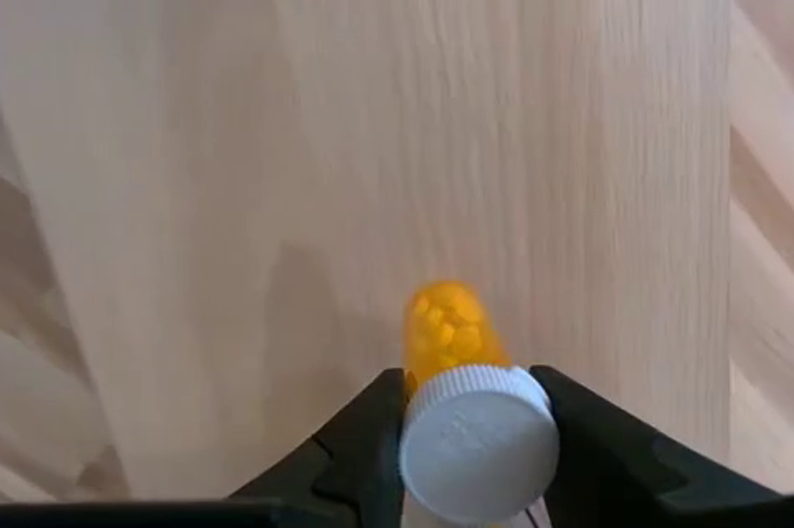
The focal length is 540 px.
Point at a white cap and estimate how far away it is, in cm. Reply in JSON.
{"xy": [481, 438], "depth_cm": 8.2}
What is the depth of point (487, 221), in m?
0.156
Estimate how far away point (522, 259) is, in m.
0.160
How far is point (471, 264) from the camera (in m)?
0.158
